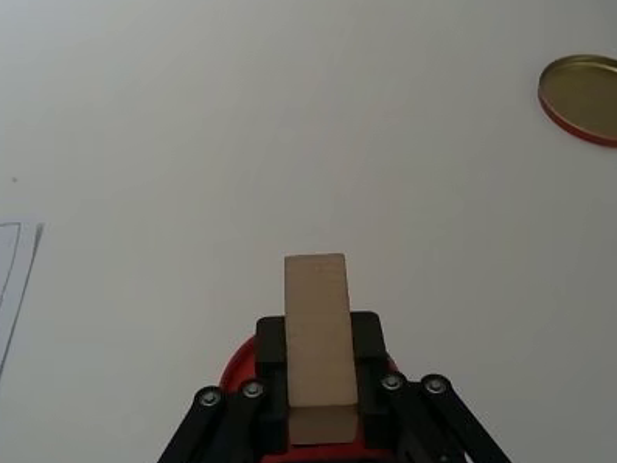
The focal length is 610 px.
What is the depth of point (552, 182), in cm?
28.8
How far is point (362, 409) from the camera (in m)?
0.15
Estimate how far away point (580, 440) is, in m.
0.21
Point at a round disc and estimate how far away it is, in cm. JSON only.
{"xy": [606, 100], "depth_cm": 32.2}
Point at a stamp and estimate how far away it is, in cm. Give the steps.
Location: (317, 333)
Edges: (317, 255), (324, 443)
Span in pixels = √((324 - 317)² + (443 - 255)²) = 188 px
True span ≈ 5.0 cm
Depth = focal length · true span / span in pixels = 610 · 5.0 / 188 = 16.2 cm
